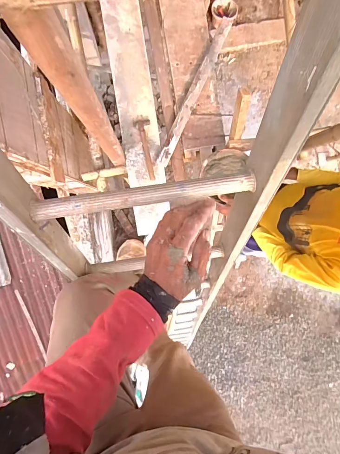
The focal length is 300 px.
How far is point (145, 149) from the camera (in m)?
1.420
